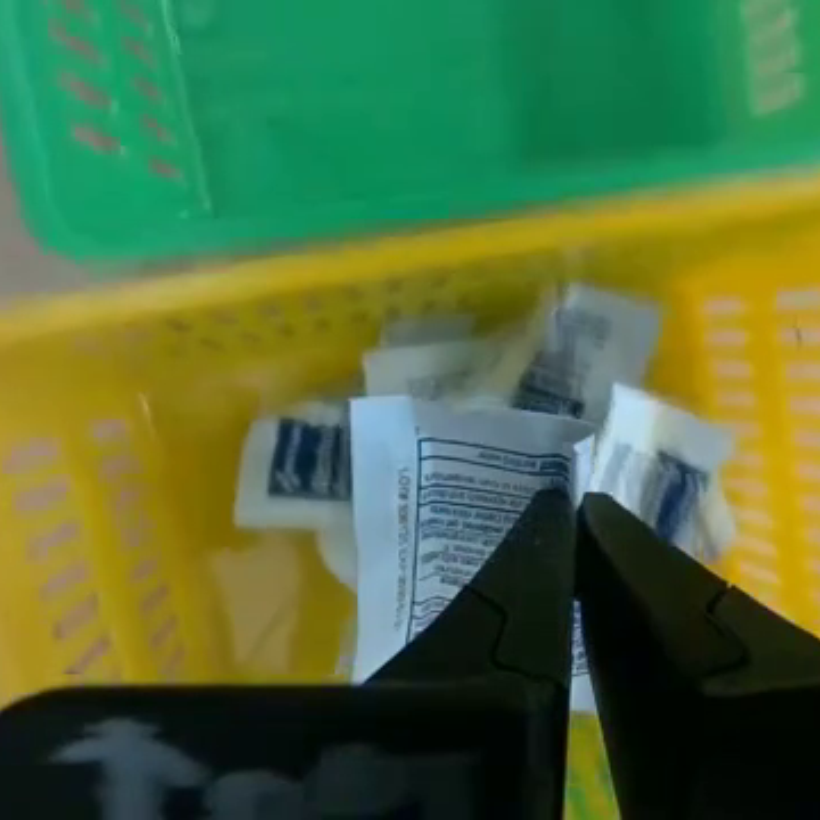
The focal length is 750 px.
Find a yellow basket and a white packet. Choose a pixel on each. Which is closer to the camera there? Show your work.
Yellow basket: at (78, 399), depth ≈ 13.2 cm
White packet: at (290, 497), depth ≈ 15.3 cm
Compare the depths: 13.2 < 15.3
Answer: yellow basket
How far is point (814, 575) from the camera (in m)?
0.164
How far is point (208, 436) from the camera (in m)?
0.161
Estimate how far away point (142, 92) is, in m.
0.136
